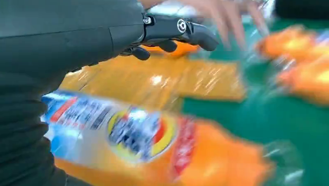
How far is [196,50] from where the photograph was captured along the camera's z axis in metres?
0.45

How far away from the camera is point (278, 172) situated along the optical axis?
19.4cm

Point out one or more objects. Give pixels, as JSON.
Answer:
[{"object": "bottle", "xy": [157, 145]}]

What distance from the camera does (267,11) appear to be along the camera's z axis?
0.67 m

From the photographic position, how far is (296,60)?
33.4 cm

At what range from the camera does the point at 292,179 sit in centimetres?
18.7

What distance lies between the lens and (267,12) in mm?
669

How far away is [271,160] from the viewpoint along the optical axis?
0.21 m

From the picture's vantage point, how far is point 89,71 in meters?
0.38
